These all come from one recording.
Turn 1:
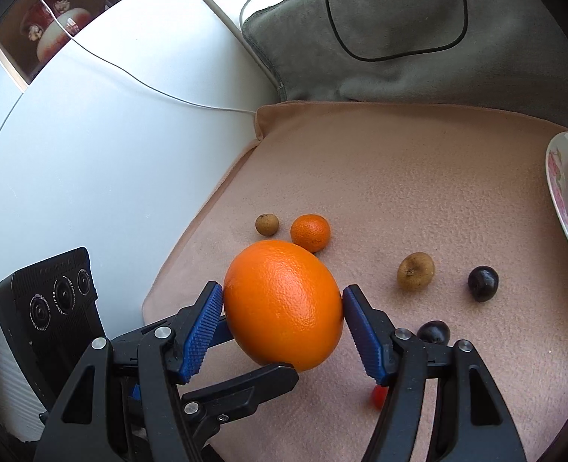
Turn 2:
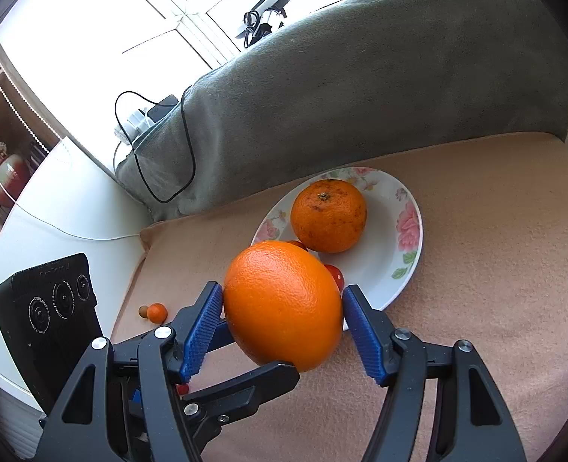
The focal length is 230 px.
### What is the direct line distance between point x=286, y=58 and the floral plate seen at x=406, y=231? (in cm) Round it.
19cm

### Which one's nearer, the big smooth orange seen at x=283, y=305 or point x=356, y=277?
The big smooth orange seen at x=283, y=305

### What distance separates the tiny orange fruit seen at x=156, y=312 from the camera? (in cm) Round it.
32cm

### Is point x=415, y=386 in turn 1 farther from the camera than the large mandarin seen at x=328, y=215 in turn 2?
No

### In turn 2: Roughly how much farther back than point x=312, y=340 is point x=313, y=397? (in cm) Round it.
6cm

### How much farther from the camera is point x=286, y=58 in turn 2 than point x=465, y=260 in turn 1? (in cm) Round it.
4cm

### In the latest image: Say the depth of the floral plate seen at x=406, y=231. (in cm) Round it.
17cm

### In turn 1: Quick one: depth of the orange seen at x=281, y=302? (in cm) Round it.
10cm

